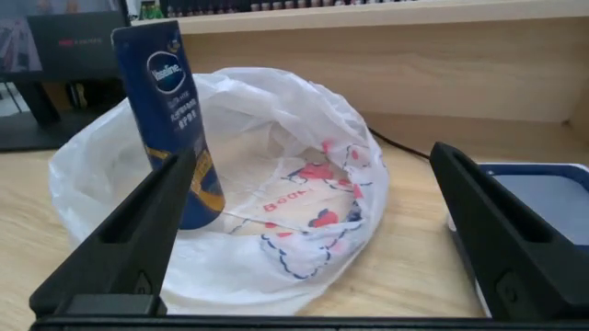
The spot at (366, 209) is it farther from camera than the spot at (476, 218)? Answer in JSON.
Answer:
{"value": true}
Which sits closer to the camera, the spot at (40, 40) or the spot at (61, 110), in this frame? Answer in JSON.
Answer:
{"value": "spot at (40, 40)"}
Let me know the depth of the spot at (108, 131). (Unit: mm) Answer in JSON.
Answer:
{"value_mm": 251}
